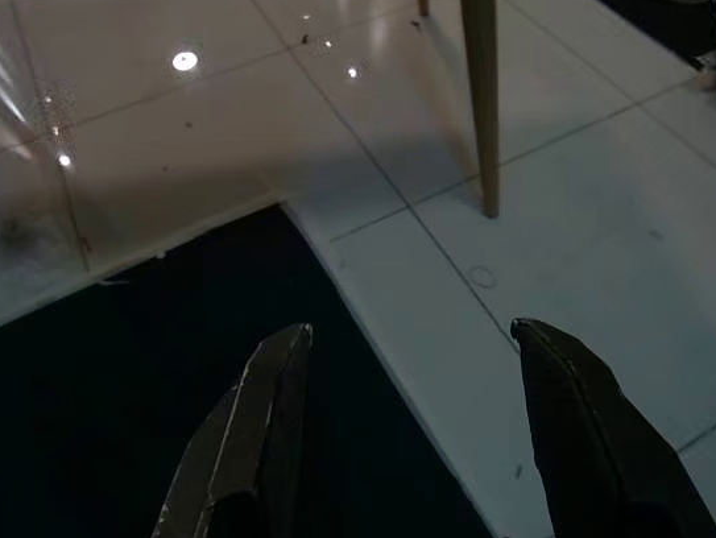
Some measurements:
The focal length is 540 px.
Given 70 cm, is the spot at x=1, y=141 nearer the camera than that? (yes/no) no
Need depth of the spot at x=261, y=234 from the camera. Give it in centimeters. 91.8 cm
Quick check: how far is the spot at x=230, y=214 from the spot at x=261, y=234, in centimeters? 7.4 cm
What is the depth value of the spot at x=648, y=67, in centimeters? 110.1 cm
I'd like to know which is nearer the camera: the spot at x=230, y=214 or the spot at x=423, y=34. the spot at x=230, y=214
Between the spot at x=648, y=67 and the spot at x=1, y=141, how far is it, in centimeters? 131.3 cm
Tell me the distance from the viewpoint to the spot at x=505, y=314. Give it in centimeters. 83.0 cm
